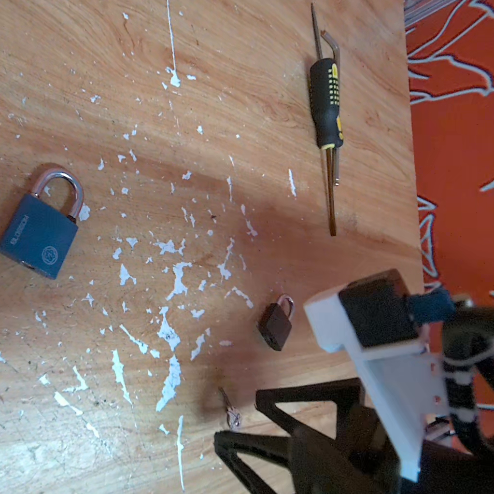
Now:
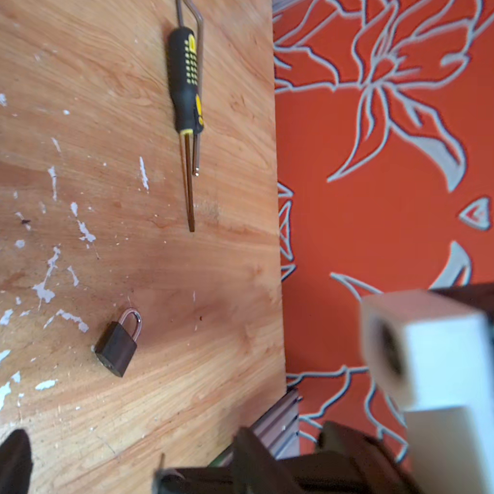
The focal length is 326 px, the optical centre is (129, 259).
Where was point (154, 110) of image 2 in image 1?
[299, 130]
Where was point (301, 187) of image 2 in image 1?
[445, 199]
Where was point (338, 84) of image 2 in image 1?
[491, 88]
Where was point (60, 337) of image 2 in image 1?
[234, 308]
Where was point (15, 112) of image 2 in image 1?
[207, 138]
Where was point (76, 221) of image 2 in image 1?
[244, 219]
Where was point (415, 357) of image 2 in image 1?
moved
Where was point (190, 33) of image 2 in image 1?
[333, 62]
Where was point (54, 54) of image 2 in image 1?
[231, 94]
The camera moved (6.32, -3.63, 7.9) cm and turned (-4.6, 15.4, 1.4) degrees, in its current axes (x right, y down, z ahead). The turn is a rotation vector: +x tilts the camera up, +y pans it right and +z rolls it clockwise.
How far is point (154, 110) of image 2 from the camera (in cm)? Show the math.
In image 1: (299, 130)
Lens distortion: small, but non-square pixels can throw off triangulation
Estimated depth ~ 32.2 cm
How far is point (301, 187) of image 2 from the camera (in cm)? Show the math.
In image 1: (445, 199)
Lens distortion: small
With the camera's turn undone = (445, 199) rotated by (4.6, -15.4, -1.4) degrees = (310, 179)
Shift in x = 310 - 301 = 9 px, too small to triangulate
Estimated depth ~ 63.9 cm
